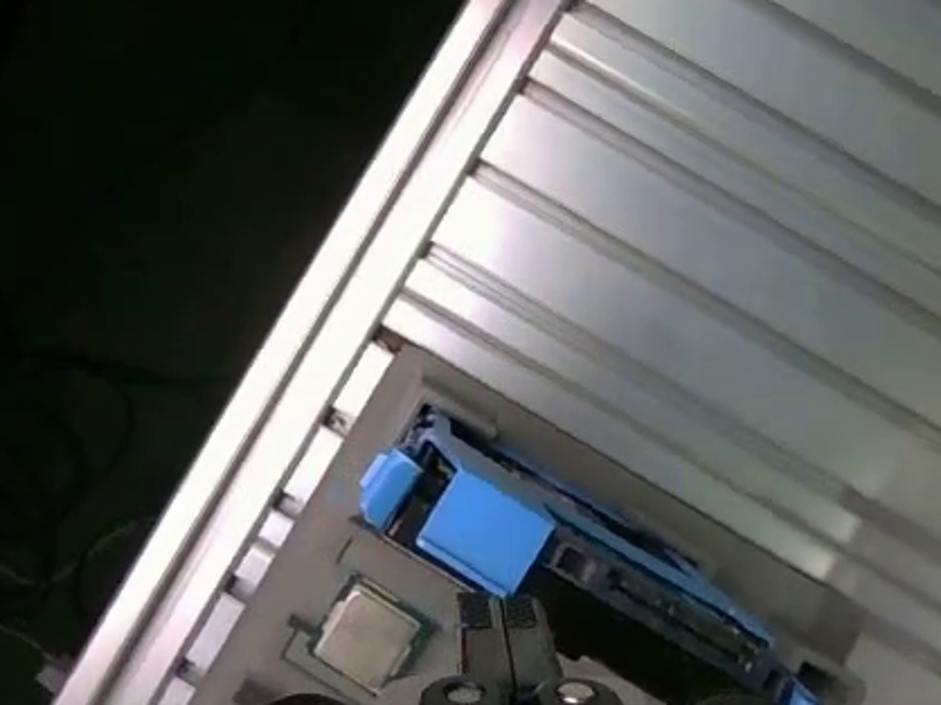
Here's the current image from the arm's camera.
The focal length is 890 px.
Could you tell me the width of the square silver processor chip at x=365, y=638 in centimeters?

About 3.5 cm.

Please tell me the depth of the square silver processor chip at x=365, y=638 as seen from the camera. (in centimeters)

I'd estimate 34.2 cm.

